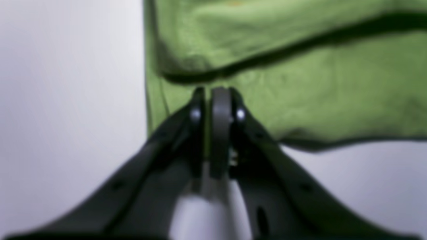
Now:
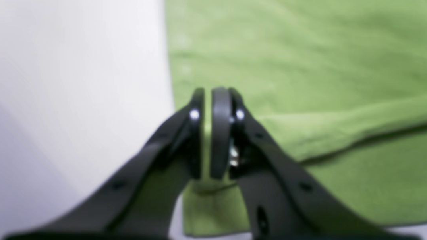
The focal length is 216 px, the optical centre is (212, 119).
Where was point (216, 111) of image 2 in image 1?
moved
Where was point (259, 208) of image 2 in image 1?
on the gripper
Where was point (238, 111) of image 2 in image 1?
on the gripper
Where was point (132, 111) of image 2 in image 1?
[17, 163]
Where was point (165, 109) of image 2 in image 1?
[88, 161]
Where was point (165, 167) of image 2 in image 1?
on the gripper
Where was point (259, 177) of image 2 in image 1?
on the gripper
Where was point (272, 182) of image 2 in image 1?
on the gripper
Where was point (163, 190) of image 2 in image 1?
on the gripper
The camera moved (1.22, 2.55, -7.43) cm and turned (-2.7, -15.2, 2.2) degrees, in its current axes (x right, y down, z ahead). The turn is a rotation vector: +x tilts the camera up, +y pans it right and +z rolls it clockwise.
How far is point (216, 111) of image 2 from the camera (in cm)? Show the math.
Same point in image 1: it moved, so can't triangulate
Estimated depth ≈ 9.7 cm
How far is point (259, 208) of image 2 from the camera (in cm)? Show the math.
Same point in image 1: it moves with the camera, so can't triangulate
Estimated depth ≈ 8.1 cm
